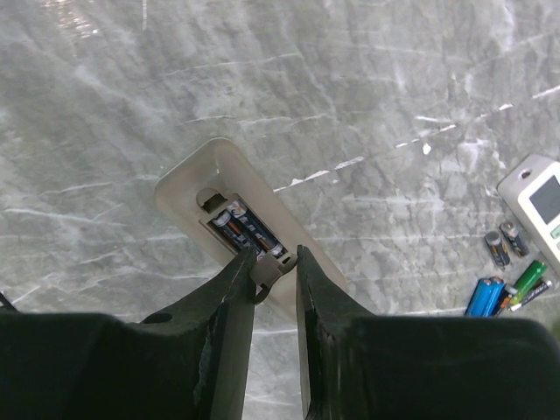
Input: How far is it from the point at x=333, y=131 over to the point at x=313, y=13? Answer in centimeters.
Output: about 5.9 cm
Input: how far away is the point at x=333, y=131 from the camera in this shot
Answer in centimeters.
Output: about 19.0 cm
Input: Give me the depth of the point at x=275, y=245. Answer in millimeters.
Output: about 189 mm
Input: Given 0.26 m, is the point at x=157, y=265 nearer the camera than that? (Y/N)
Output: Y
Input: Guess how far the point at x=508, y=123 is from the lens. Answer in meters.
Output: about 0.219 m
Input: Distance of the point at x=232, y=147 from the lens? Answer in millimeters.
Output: about 165 mm
